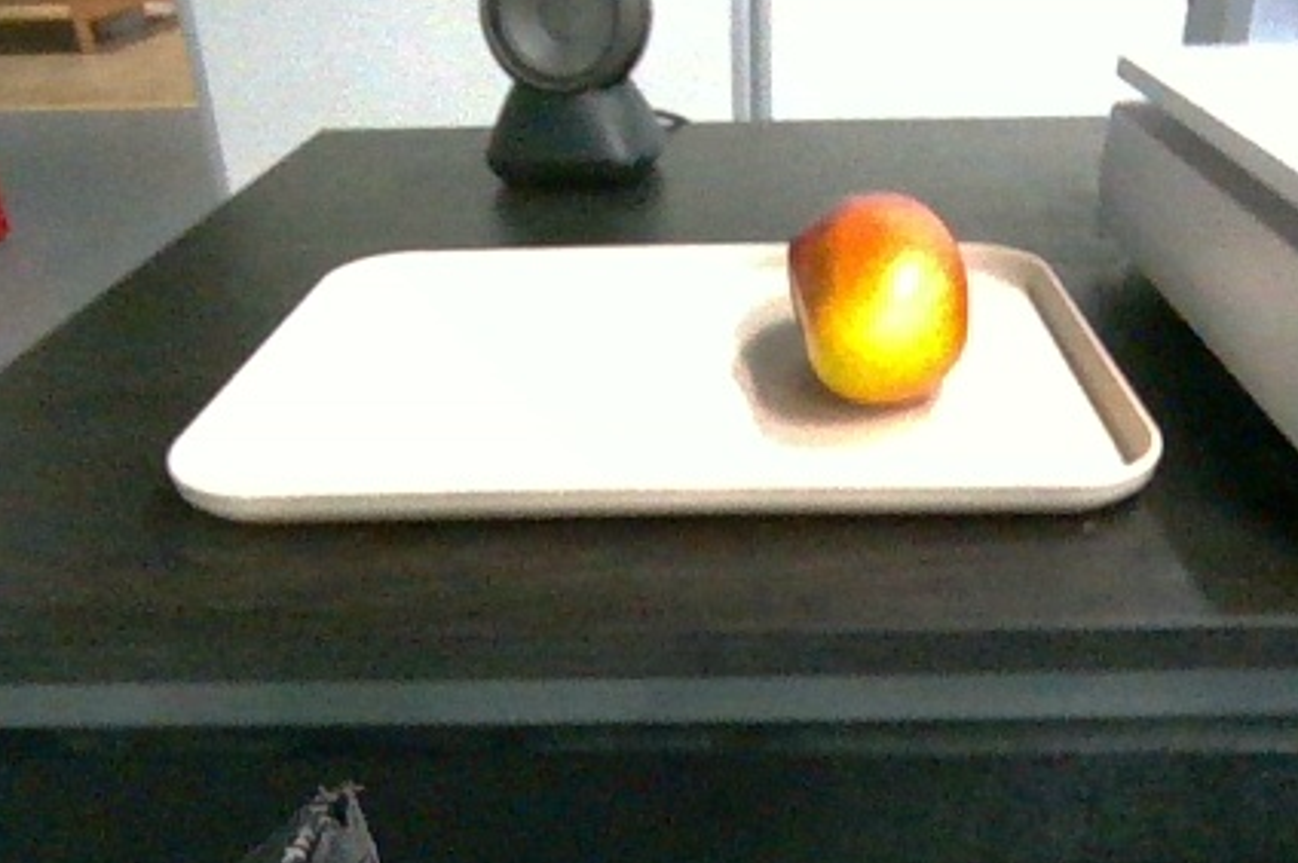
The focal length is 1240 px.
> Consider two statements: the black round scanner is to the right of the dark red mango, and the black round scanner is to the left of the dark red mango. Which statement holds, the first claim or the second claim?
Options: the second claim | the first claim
the second claim
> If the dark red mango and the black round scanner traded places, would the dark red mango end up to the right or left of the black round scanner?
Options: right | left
left
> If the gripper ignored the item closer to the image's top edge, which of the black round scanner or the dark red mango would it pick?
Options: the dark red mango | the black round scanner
the dark red mango
